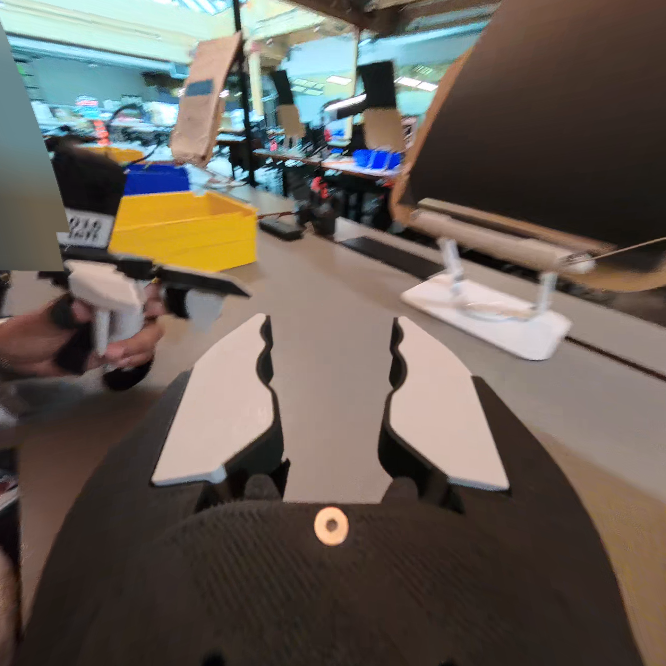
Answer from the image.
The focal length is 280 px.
Euclidean the surface at (158, 4)–the surface at (531, 339): 284.7 inches.
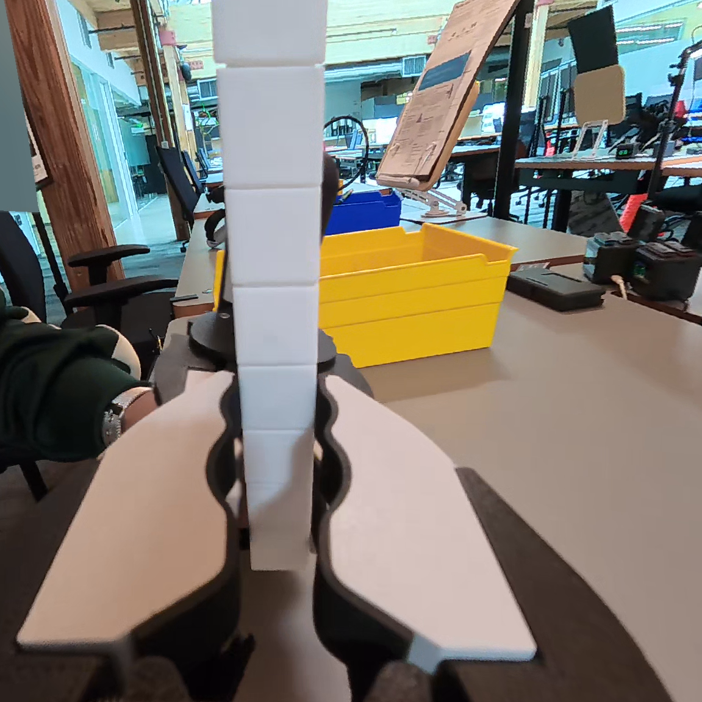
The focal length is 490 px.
Euclidean the surface at (58, 243)–the surface at (74, 343): 63.7 inches.
